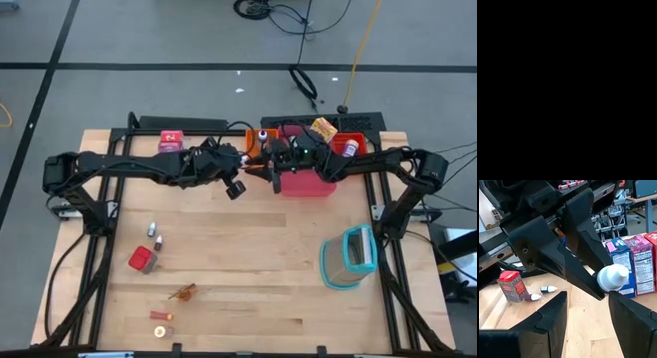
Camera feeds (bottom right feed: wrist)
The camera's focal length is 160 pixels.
Q: How far is the white cap seen at column 613, row 277 from the tool's pointing line, up or down, in the wrist camera image? (in cm)
A: Up: 1.6 centimeters.
Q: Tell me the sideways offset of the white cap seen at column 613, row 277 relative to the end effector. (in cm)
A: Right: 1.6 centimeters.
